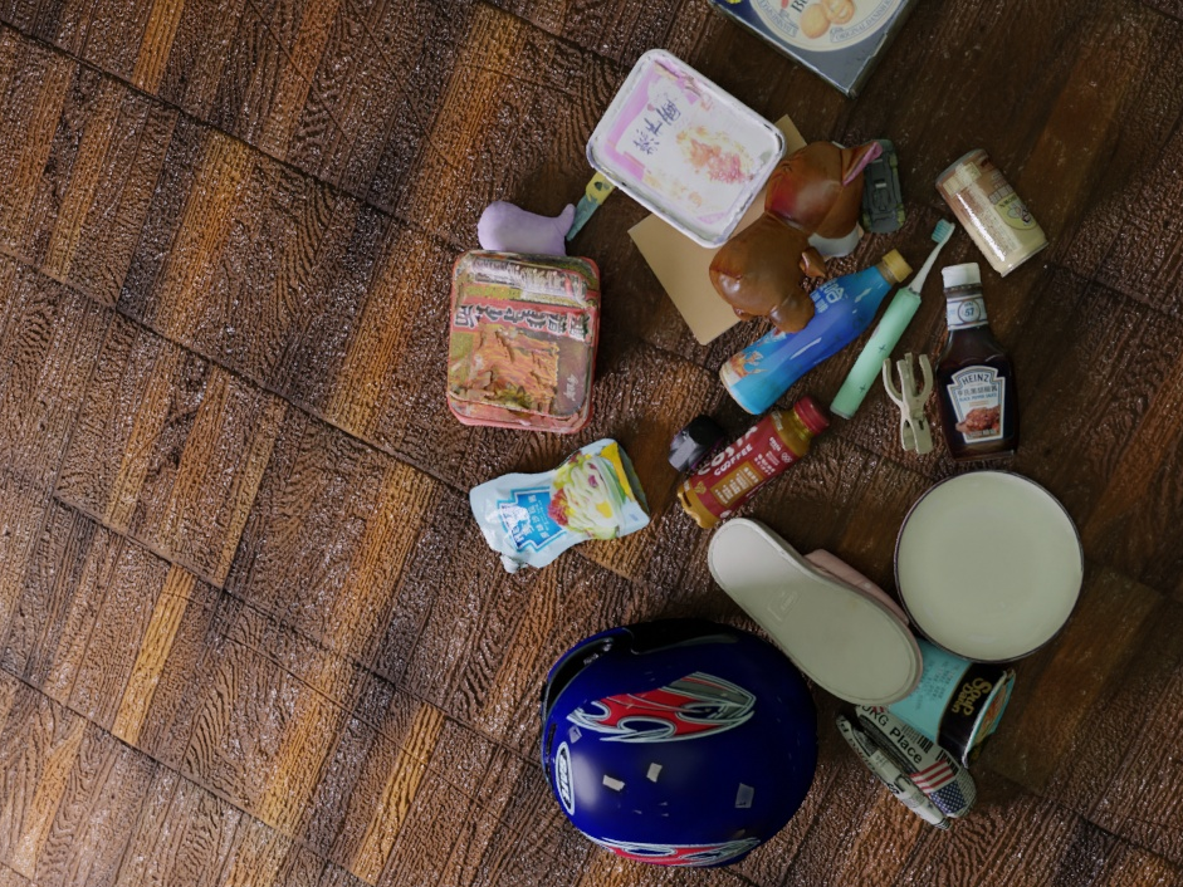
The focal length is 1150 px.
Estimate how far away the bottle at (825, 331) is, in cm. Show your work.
Opposite edges: (732, 397), (903, 258)
Physical span: about 22.4 cm
Span in the image = sqrt((903 - 732)^2 + (397 - 258)^2) = 220 px
Distance from the camera = focal length * physical span / span in the image = 1150 * 22.4 / 220 = 117.1 cm
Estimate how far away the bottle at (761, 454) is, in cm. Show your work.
Opposite edges: (687, 514), (821, 406)
Physical span: about 17.9 cm
Span in the image = sqrt((821 - 687)^2 + (514 - 406)^2) = 172 px
Distance from the camera = focal length * physical span / span in the image = 1150 * 17.9 / 172 = 119.7 cm
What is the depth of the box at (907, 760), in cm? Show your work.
Opposite edges: (849, 710), (966, 814)
Physical span: about 16.4 cm
Span in the image = sqrt((966 - 849)^2 + (814 - 710)^2) = 157 px
Distance from the camera = focal length * physical span / span in the image = 1150 * 16.4 / 157 = 120.1 cm
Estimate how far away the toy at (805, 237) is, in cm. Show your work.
Opposite edges: (852, 146), (745, 320)
Physical span: about 19.9 cm
Span in the image = sqrt((852 - 745)^2 + (320 - 146)^2) = 204 px
Distance from the camera = focal length * physical span / span in the image = 1150 * 19.9 / 204 = 112.2 cm
